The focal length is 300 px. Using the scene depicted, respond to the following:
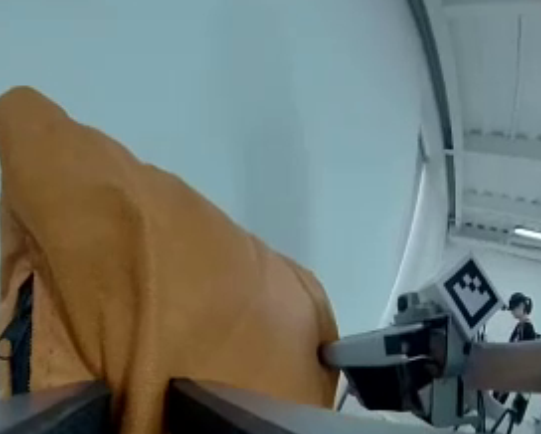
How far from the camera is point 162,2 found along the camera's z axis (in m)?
0.393

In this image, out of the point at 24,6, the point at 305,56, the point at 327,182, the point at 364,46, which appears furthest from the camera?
the point at 364,46

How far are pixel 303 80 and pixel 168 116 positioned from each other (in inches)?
17.53

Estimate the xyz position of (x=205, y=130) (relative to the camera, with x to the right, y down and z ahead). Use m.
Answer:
(-0.100, -0.145, 0.490)

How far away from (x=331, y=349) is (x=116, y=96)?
394 mm

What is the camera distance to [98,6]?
31.3 centimetres

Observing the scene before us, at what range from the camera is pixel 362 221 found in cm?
116.9

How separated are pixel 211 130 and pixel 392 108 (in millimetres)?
1136

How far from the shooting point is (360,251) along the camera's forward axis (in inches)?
46.97

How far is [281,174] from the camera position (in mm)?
702

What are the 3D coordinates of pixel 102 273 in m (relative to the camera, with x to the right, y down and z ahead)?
(-0.060, 0.021, 0.096)

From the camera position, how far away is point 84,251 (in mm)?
95

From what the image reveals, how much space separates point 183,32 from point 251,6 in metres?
0.215

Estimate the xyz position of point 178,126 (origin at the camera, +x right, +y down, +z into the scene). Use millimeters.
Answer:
(-133, -142, 440)

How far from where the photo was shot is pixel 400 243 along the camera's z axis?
1598mm

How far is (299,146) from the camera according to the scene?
0.761 metres

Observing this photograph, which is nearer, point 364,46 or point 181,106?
point 181,106

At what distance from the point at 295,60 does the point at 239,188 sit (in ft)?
1.207

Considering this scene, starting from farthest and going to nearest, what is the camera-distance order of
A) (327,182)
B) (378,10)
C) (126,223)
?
(378,10) > (327,182) > (126,223)

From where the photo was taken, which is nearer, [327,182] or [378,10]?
[327,182]

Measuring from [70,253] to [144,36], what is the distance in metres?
0.407

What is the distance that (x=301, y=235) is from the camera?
81.7 centimetres
